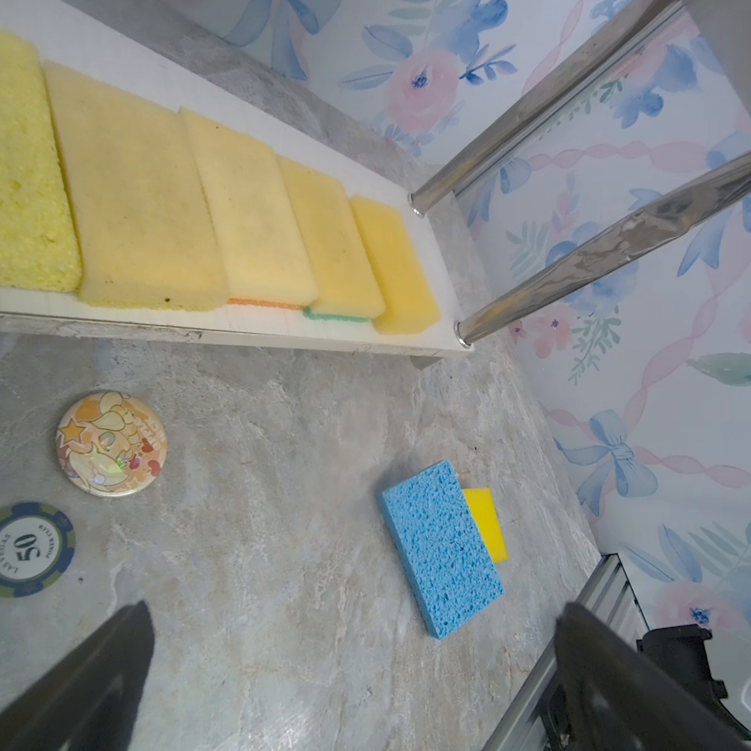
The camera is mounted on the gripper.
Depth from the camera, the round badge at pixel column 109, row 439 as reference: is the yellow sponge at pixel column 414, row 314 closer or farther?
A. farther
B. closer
A.
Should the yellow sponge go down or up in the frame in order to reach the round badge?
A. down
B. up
A.
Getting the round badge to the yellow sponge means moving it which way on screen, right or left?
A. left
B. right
B.
